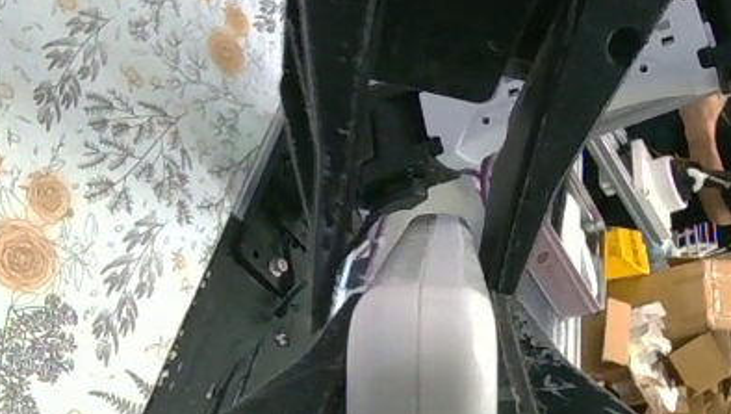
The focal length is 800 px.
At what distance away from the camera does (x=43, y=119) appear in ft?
1.62

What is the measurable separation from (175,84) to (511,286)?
45.6 centimetres

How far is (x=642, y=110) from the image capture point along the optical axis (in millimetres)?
520

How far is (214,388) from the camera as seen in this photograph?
534mm

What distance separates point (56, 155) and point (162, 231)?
82mm

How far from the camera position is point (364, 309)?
0.09 meters

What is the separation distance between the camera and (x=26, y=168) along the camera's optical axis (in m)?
0.47

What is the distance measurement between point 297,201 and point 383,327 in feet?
1.84

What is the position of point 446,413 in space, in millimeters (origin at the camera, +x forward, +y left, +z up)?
(85, -9, -22)

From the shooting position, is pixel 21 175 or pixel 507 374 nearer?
pixel 507 374

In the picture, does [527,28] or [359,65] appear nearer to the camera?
[359,65]

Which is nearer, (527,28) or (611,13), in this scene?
(611,13)

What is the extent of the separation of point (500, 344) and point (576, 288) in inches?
36.79

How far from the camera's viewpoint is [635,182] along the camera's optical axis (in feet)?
4.84

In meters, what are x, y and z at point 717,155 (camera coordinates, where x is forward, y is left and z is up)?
(1.453, -0.669, 0.099)

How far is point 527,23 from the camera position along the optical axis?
0.635 feet

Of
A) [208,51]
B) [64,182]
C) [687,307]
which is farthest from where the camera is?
[687,307]

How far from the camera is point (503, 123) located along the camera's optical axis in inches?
21.28

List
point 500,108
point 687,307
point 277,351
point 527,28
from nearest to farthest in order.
1. point 527,28
2. point 500,108
3. point 277,351
4. point 687,307

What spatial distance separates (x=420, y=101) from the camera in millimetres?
562

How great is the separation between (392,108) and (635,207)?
1.05m

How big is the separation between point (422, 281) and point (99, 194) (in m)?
0.45

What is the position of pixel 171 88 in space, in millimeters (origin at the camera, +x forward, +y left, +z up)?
(591, 137, 85)
